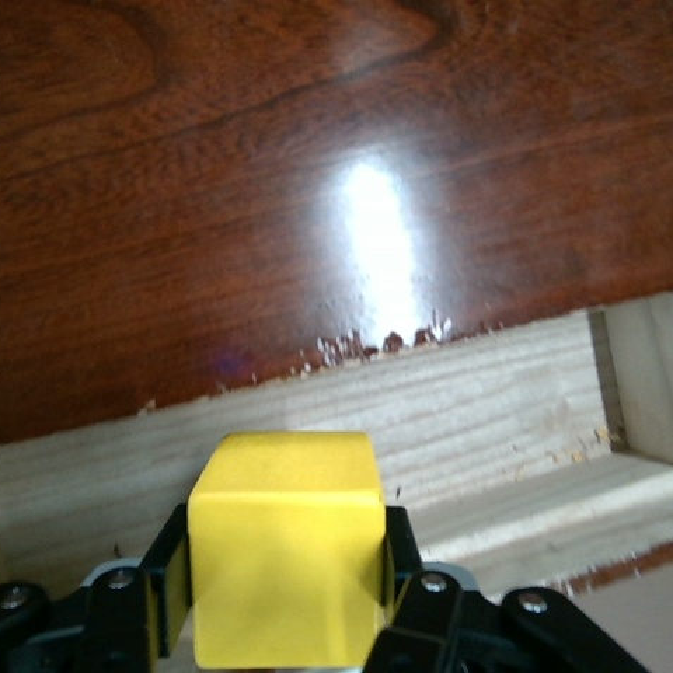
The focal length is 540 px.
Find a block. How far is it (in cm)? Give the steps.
Location: (286, 548)
Edge pixels: (189, 553), (384, 547)
Size in the image = √((384 − 189)² + (553 − 547)²) = 195 px
Actual size ≈ 4.9 cm
Distance = focal length × actual size ÷ size in the image = 540 × 4.9 ÷ 195 = 13.6 cm
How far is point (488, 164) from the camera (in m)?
0.176
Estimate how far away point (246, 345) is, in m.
0.164
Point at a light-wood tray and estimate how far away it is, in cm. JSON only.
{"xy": [495, 436], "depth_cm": 27.1}
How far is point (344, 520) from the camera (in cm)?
13.4
